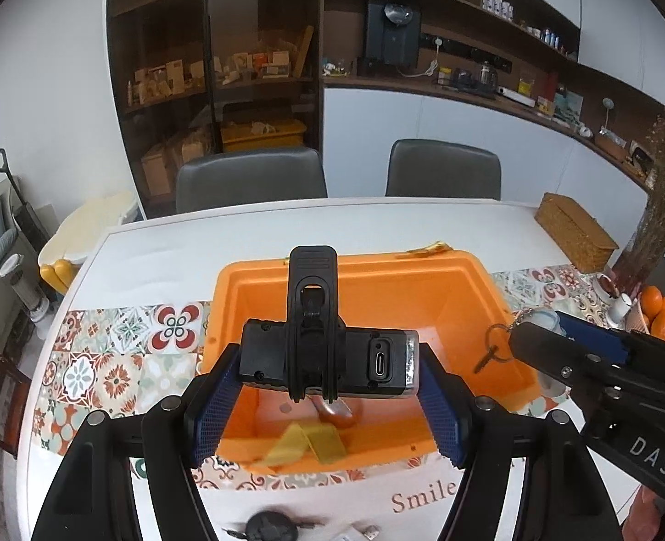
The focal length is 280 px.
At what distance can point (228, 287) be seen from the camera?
0.267m

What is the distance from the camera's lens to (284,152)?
2.102 feet

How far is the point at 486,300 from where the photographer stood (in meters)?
0.275

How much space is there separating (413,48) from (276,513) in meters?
1.655

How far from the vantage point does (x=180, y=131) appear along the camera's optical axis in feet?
3.562

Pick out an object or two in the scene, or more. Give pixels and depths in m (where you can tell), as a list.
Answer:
- black clip-on light (326, 358): 0.087 m
- open orange box (482, 294): 0.282 m
- key ring (496, 344)
- white table (184, 257): 0.512 m

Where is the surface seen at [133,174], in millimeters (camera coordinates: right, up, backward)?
(-881, 433, -972)

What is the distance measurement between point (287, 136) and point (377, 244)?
80.7 centimetres

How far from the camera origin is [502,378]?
234 millimetres

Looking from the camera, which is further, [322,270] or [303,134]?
[303,134]

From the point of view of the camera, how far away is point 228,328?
0.242 metres

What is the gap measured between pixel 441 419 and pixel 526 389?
181 mm

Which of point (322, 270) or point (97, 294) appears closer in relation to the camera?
point (322, 270)

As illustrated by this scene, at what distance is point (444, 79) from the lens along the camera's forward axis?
1180 millimetres

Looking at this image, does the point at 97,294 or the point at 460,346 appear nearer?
the point at 460,346

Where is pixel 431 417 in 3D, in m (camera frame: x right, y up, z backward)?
(0.035, -0.051, -0.085)

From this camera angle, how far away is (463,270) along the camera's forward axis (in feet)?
1.030

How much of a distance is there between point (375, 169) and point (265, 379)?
113.1 centimetres
